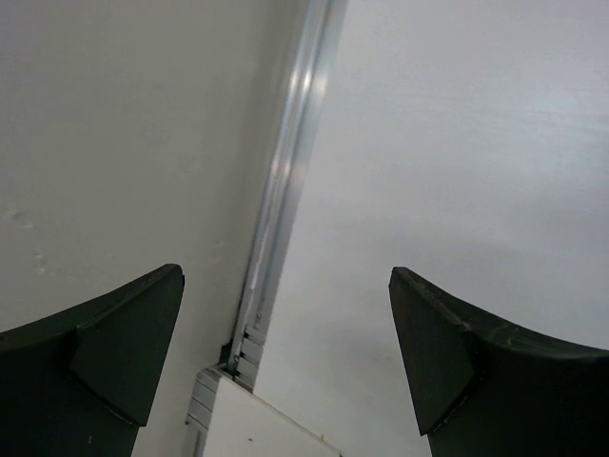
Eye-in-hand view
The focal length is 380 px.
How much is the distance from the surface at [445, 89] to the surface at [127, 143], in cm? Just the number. 30.3
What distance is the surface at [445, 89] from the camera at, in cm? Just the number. 35.3
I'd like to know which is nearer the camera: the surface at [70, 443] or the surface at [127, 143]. surface at [70, 443]
